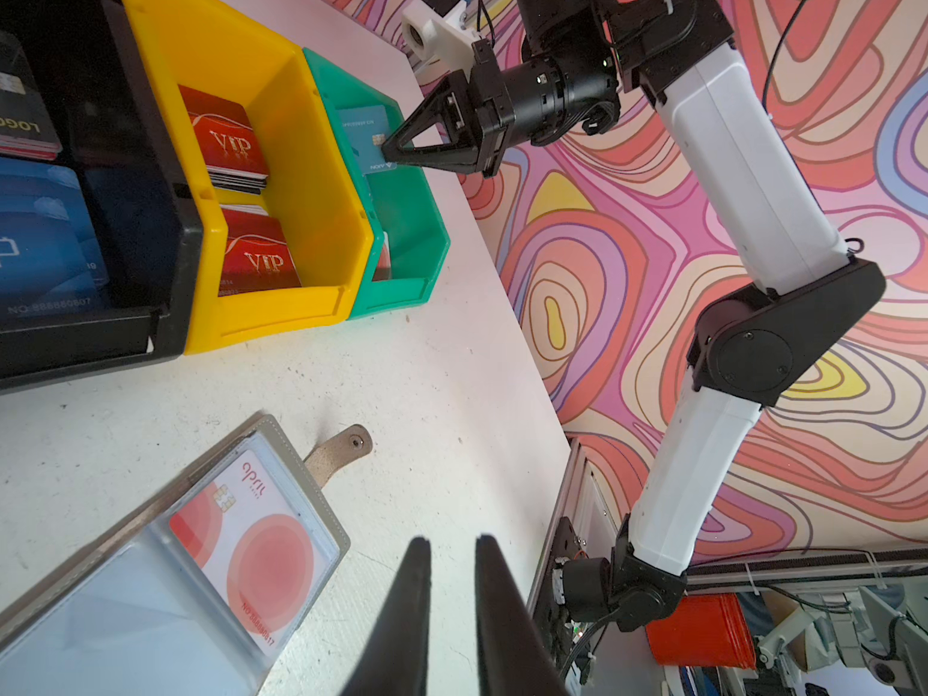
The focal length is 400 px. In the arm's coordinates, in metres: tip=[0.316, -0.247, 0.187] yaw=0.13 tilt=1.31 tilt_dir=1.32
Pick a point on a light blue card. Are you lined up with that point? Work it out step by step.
Light blue card: at (372, 141)
Spot straight below the gripper: (129, 612)
Gap right in the picture ~ 0.029 m
Gap up in the picture ~ 0.325 m
Picture right, in the arm's axes = (cos(yaw), sin(yaw)) = (cos(0.13), sin(0.13)) = (0.992, 0.130)
Picture up, in the arm's axes = (-sin(yaw), cos(yaw)) = (-0.130, 0.992)
Move = gap right * picture right + gap up * picture up = 0.029 * (0.992, 0.130) + 0.325 * (-0.130, 0.992) = (-0.013, 0.326) m
New position = tip + move = (0.316, -0.247) + (-0.013, 0.326) = (0.303, 0.079) m
Length of the move = sqrt((-0.013)**2 + 0.326**2) = 0.326 m
Lined up (within 0.02 m)? 0.326 >= 0.02, so no
